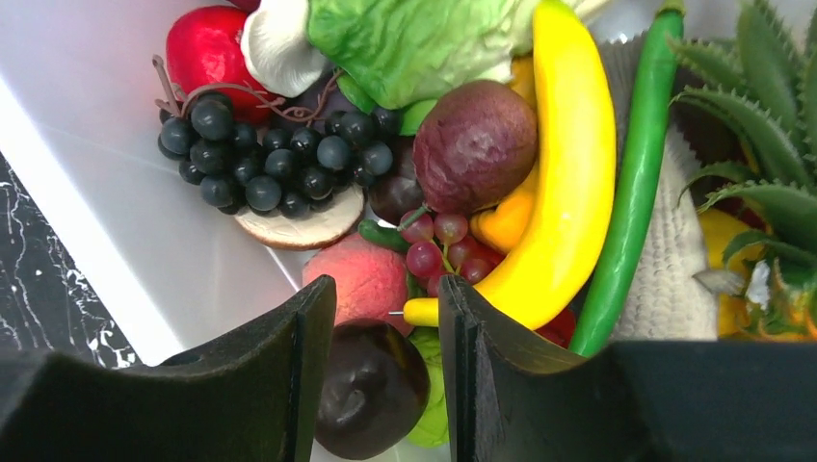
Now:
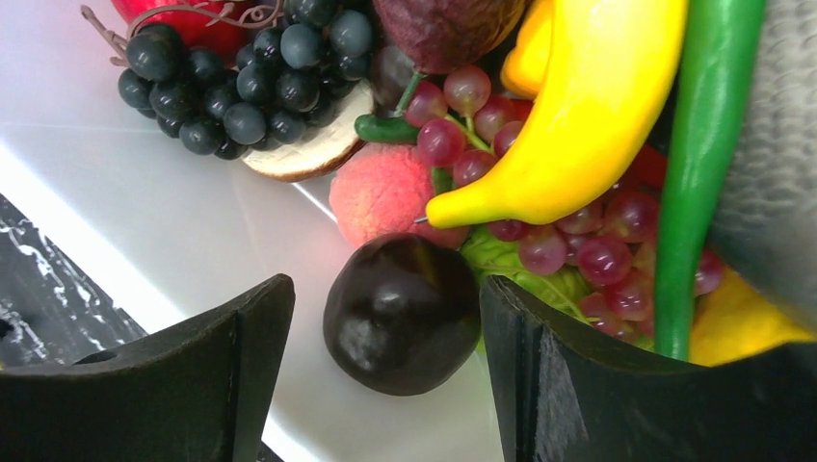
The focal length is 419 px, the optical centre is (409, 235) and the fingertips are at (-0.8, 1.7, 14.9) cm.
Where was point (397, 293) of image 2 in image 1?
[374, 367]
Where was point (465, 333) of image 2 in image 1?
[416, 409]
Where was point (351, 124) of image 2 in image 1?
[344, 218]
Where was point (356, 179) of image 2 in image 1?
[345, 265]
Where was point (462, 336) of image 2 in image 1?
[413, 412]
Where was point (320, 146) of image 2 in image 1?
[313, 228]
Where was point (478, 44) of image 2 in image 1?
[477, 207]
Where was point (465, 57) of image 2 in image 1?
[466, 211]
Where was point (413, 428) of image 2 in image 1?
out of view
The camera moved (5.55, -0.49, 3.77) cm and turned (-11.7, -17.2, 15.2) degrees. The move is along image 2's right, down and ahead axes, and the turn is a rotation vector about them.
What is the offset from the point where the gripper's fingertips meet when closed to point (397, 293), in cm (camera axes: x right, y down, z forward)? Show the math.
Same point in image 1: (374, 367)
Lens distortion: small
With the camera's turn undone = (374, 367) rotated by (11.7, 17.2, -15.2) degrees = (524, 268)
Parallax in x = 524 - 397 = 127 px
Pixels from centre = 524 - 409 = 115 px
Depth = (focal length * move right - pixels from centre * move ahead) / parallax = (419 * 5.55 - 115 * 3.77) / 127 = (2325.45 - 433.55) / 127 = 1891.9 / 127 = 14.9 cm
Right of the camera = (x - centre x) * depth / focal length = (397 - 409) * 14.9 / 419 = -0.4 cm
Down from the camera = (y - centre y) * depth / focal length = (293 - 235) * 14.9 / 419 = 2.1 cm
From the fingertips = (right, down, depth) - fingertips = (-0.4, 2.1, 14.9) - (-0.8, 1.7, 14.9) = (0.4, 0.4, 0.0) cm
If I closed now, would that point be between the fingertips? yes
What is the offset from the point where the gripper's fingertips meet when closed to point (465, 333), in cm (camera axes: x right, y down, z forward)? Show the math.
Same point in image 1: (416, 409)
Lens distortion: small
With the camera's turn undone = (416, 409) rotated by (11.7, 17.2, -15.2) degrees = (576, 299)
Parallax in x = 576 - 465 = 111 px
Pixels from centre = 576 - 409 = 167 px
Depth = (focal length * move right - pixels from centre * move ahead) / parallax = (419 * 5.55 - 167 * 3.77) / 111 = (2325.45 - 629.59) / 111 = 1695.86 / 111 = 15.3 cm
Right of the camera = (x - centre x) * depth / focal length = (465 - 409) * 15.3 / 419 = 2.0 cm
Down from the camera = (y - centre y) * depth / focal length = (333 - 235) * 15.3 / 419 = 3.6 cm
From the fingertips = (right, down, depth) - fingertips = (2.0, 3.6, 15.3) - (-0.8, 1.7, 14.9) = (2.8, 1.9, 0.4) cm
If I closed now, would that point be between the fingertips? maybe
